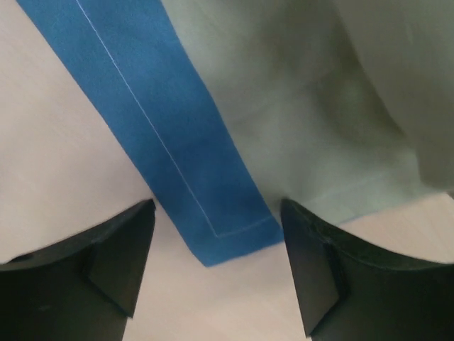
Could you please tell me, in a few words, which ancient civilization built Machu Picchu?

The Inca civilization

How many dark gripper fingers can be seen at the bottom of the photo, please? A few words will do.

Two gripper fingers

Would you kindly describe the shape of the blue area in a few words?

A long, straight strip

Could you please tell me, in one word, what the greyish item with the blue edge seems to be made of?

Fabric

Measure the gap from the fingertips to the spot at <192, 142>. Tell me briefly.

Distance from the fingertips to the spot at <192, 142>: 0.036 m.

